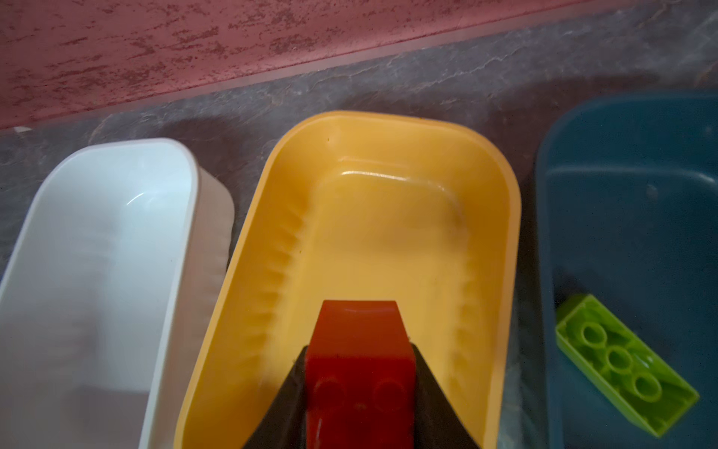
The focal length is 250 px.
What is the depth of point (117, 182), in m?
0.25
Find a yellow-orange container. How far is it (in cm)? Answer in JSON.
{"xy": [385, 209], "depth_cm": 21.8}
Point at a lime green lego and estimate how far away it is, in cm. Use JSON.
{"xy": [647, 390], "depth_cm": 14.3}
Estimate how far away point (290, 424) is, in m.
0.06
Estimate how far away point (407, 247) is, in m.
0.21
